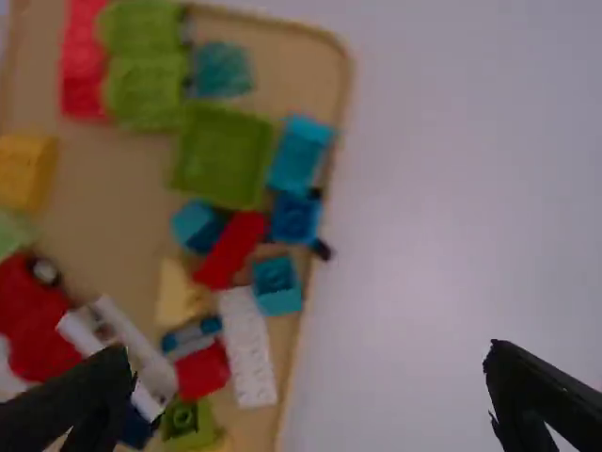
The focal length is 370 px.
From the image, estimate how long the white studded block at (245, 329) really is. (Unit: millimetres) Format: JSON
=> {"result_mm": 98}
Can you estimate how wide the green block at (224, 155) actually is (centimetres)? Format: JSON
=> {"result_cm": 6.3}
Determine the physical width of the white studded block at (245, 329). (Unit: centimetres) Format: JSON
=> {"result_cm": 3.3}
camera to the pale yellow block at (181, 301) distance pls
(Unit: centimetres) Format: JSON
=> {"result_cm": 26.6}
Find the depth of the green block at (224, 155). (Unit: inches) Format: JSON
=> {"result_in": 10.3}
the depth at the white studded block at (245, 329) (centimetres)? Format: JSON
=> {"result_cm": 28.8}
